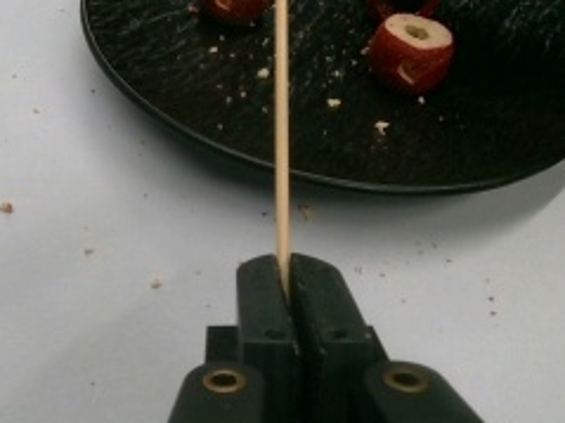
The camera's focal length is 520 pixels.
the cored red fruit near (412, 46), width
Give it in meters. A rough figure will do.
0.03m

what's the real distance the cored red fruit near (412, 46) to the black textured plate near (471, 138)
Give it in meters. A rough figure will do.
0.04m

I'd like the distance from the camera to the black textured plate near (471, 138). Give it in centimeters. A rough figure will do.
18cm

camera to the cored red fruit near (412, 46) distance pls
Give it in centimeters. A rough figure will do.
18cm

